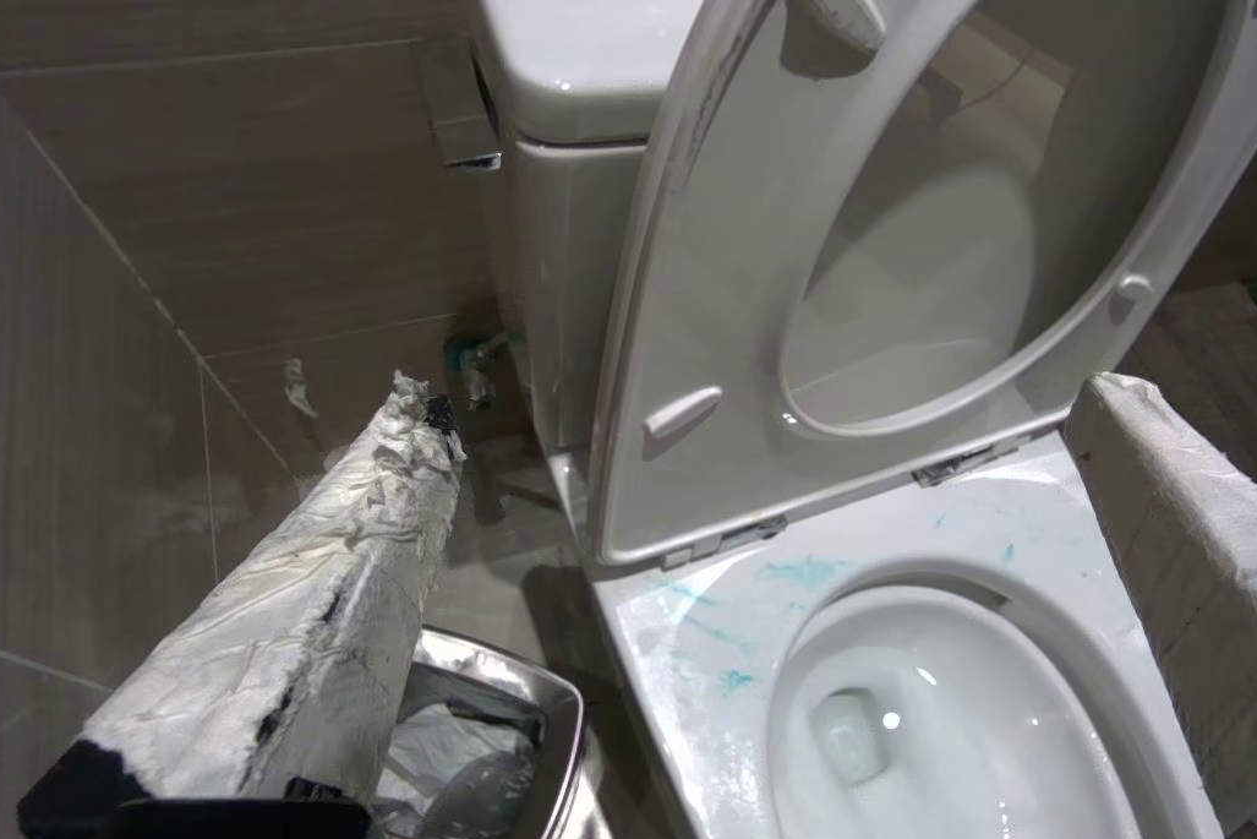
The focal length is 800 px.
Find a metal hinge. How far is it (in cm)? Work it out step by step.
Pixel: (710, 546)
Opposite edges: (662, 561), (787, 522)
Size in pixels = √((787 - 662)² + (561 - 522)²) = 131 px
True size ≈ 10.0 cm
Depth = focal length × true size / size in pixels = 800 × 10.0 / 131 = 61.1 cm
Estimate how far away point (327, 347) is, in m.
0.827
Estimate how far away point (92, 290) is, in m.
0.567
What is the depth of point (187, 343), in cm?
74.8
